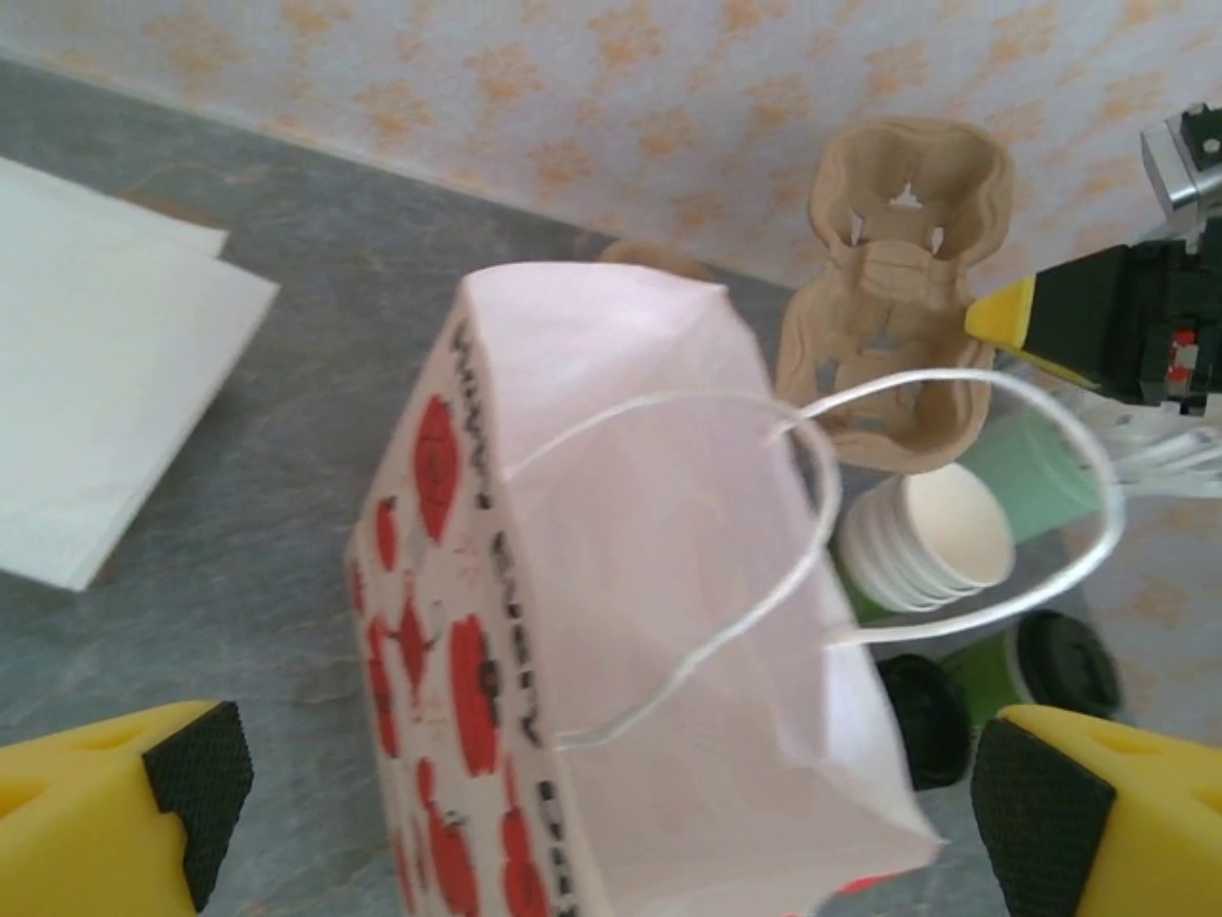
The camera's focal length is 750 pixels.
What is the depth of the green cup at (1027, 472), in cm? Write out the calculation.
Physical size: about 9.8 cm
Opposite edges: (993, 423), (1063, 524)
Apparent size = sqrt((1063 - 993)^2 + (524 - 423)^2) = 123 px
Distance = focal length * physical size / apparent size = 750 * 9.8 / 123 = 59.8 cm
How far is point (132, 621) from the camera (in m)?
0.386
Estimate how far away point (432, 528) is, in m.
0.277
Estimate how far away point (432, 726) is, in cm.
29.7
